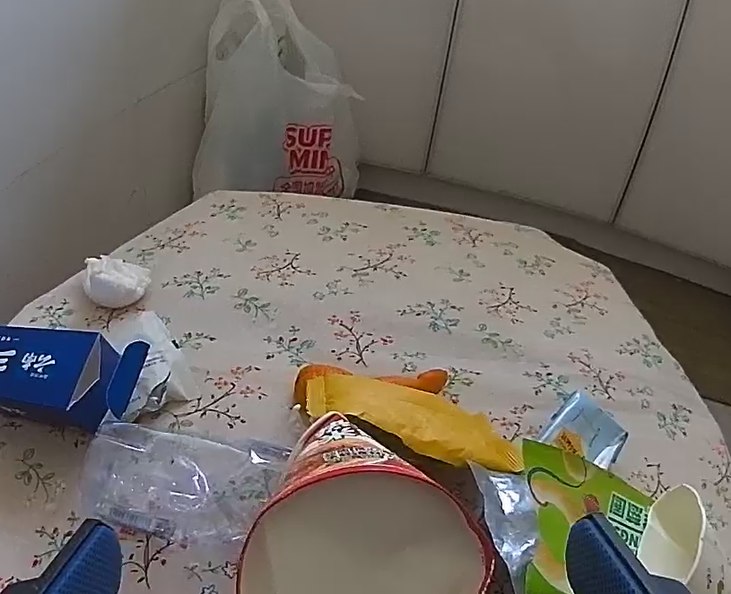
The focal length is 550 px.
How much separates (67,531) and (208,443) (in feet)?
0.34

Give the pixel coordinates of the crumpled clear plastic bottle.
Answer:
[167,483]

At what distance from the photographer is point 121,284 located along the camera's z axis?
41.9 centimetres

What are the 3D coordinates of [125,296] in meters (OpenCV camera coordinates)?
(-0.196, -0.005, 0.424)

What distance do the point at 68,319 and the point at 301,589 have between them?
33.8 cm

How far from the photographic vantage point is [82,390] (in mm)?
292

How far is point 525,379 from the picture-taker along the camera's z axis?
420 millimetres

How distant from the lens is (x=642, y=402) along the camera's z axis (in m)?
0.42

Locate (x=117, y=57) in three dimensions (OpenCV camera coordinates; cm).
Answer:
(-32.8, -33.6, 64.7)

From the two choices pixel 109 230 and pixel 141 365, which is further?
pixel 109 230

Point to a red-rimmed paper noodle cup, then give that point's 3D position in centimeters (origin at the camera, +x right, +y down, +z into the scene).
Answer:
(363, 585), at (0.0, 10.5, 18.3)

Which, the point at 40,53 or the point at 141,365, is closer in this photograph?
the point at 141,365

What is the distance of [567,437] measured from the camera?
33.8 cm

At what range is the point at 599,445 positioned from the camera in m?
0.34

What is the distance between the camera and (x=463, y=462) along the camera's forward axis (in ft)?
0.97

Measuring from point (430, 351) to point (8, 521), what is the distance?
32.9cm

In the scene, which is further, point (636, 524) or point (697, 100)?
point (697, 100)

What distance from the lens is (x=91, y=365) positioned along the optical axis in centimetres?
30.4

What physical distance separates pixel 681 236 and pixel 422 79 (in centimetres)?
63.6
